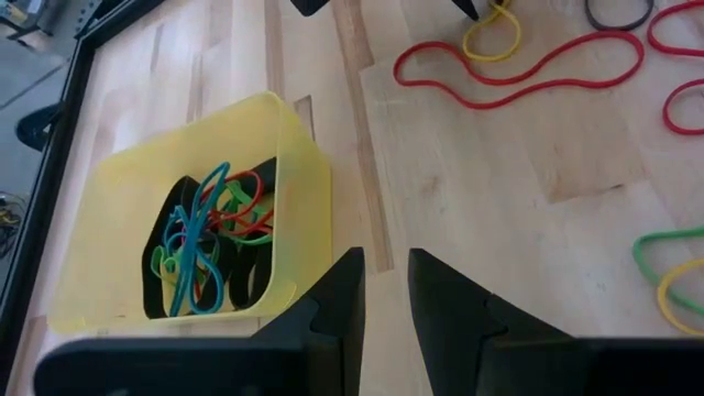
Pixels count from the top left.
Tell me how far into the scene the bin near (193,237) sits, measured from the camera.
Around 8.9in.
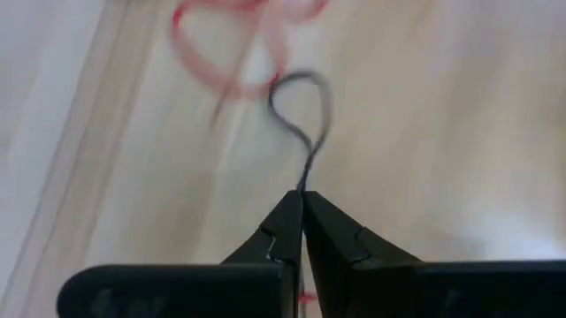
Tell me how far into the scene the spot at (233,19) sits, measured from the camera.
Around 5.2in.
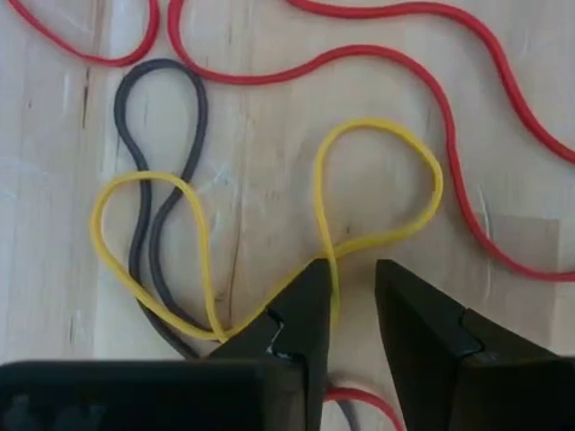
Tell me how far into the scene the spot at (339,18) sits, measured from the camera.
Around 4.3in.
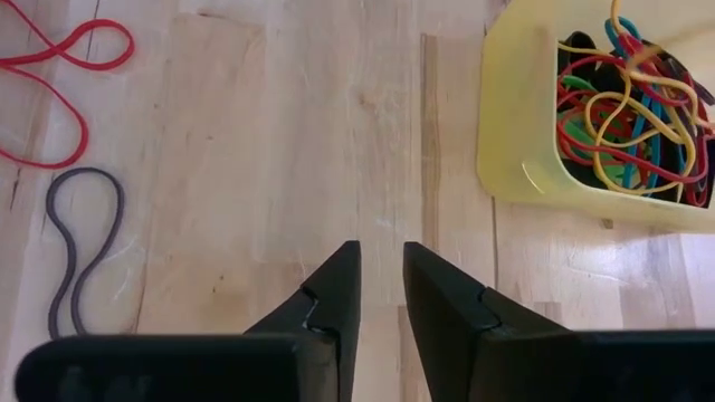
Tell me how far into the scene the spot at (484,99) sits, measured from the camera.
Around 8.3in.
